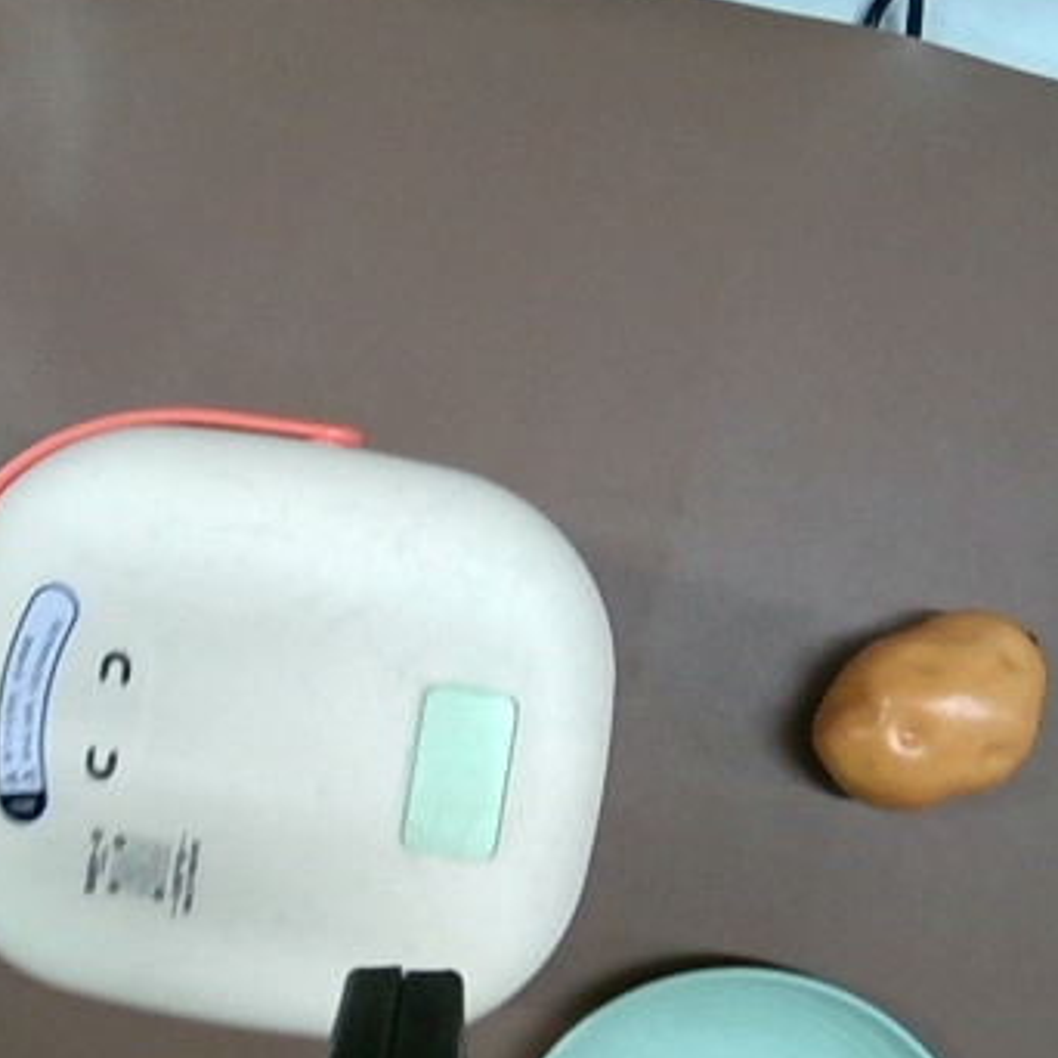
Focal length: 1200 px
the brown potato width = 3.5 inches.
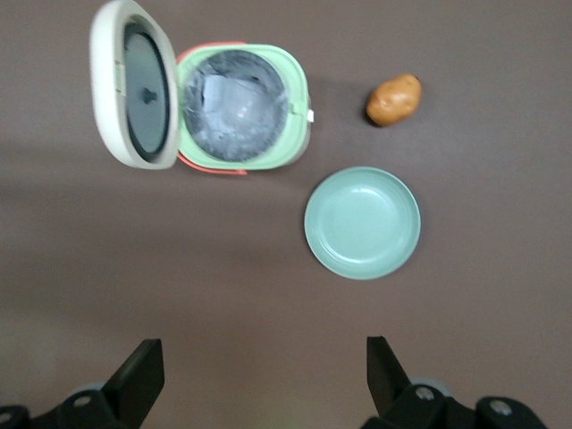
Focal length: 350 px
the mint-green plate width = 7.8 inches.
